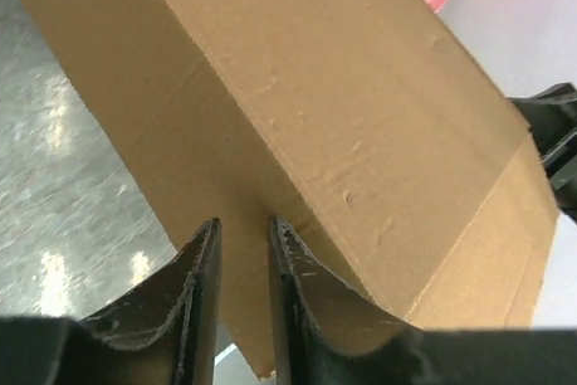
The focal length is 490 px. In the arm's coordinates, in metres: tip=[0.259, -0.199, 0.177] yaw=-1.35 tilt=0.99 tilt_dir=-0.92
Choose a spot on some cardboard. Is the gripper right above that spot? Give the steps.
Cardboard: at (255, 59)
Going straight down, the gripper lands at: (125, 166)
Gap right in the image ≈ 0.039 m
Gap up in the image ≈ 0.034 m
Image right, in the arm's axes = (cos(yaw), sin(yaw)) = (cos(-1.35), sin(-1.35)) = (0.219, -0.976)
Image up, in the arm's axes = (-sin(yaw), cos(yaw)) = (0.976, 0.219)
Move = gap right × image right + gap up × image up = 0.039 × (0.219, -0.976) + 0.034 × (0.976, 0.219) = (0.042, -0.031) m
Goal = tip + move = (0.259, -0.199) + (0.042, -0.031) = (0.301, -0.230) m
Distance to move = √(0.042² + (-0.031)²) = 0.052 m
Lined up (within 0.02 m)? 0.052 ≥ 0.02, so no
